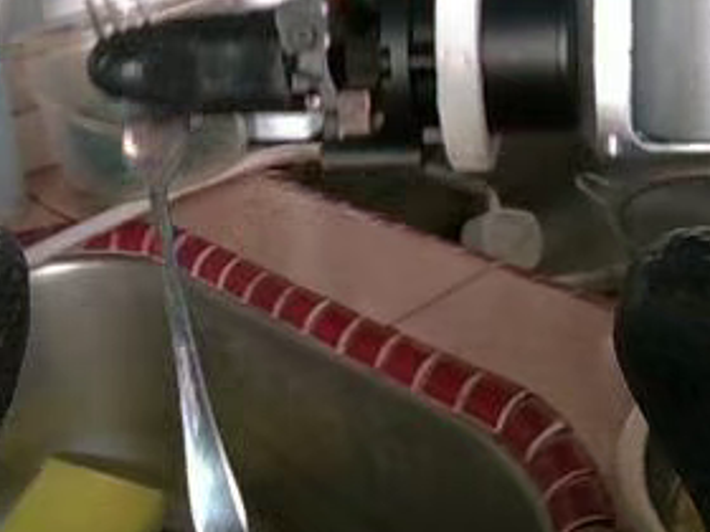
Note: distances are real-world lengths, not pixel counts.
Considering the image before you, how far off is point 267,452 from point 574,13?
0.284 m

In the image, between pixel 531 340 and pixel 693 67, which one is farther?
pixel 531 340

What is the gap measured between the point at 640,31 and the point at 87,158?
32.1 centimetres

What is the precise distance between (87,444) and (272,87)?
0.332 metres

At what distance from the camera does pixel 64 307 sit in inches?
19.57

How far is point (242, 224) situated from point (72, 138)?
0.306ft

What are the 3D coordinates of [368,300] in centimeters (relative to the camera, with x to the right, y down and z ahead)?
(0.5, 1.3, 42.7)

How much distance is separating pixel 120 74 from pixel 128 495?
30.3cm

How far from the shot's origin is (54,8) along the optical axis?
55.6 cm

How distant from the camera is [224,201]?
52.0cm

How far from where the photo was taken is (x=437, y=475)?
38.8 centimetres

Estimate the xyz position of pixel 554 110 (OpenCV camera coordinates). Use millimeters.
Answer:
(48, -38, 251)

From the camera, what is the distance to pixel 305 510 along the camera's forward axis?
464mm

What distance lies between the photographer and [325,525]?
1.495 feet

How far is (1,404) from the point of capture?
93 mm

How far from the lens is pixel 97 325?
50.4 centimetres

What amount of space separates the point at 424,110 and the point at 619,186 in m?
0.505

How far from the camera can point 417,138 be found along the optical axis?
259 mm

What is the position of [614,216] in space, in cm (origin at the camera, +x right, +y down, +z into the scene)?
(17.2, -3.5, 70.3)
